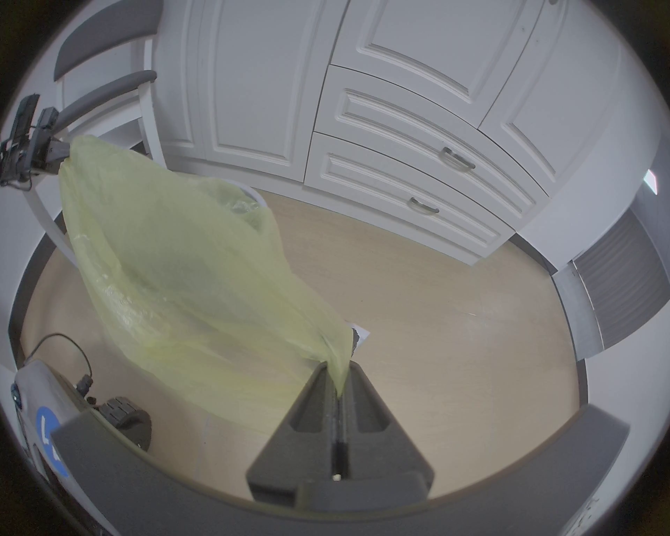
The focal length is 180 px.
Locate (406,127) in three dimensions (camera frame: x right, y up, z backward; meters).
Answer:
(0.181, 0.356, -0.368)

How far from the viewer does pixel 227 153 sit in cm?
50.3

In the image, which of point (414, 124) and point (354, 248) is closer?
point (414, 124)

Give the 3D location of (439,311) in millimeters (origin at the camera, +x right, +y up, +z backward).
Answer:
(343, -140, -537)

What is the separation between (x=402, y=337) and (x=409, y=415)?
202 millimetres

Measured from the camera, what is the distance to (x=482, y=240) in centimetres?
58.2

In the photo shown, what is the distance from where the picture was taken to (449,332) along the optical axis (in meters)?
0.502

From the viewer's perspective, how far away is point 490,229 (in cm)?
53.1

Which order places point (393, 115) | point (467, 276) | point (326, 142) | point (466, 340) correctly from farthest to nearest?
point (467, 276)
point (466, 340)
point (326, 142)
point (393, 115)

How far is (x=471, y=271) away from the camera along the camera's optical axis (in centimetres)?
70.9

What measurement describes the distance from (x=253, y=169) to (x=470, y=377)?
0.988m

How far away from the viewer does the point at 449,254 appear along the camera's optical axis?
696 mm

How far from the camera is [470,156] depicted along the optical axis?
0.374 metres

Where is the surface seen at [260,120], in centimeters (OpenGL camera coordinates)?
(-21.7, 42.8, -41.0)

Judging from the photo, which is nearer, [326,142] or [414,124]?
[414,124]

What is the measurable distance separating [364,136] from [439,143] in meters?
0.202

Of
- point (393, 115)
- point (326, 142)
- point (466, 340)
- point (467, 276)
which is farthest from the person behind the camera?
point (467, 276)

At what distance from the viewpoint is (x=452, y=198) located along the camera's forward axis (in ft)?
1.613

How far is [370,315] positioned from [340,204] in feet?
1.273

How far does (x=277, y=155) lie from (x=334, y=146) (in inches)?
7.48

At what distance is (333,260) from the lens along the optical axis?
0.534 m

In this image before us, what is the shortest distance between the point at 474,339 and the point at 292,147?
867 millimetres
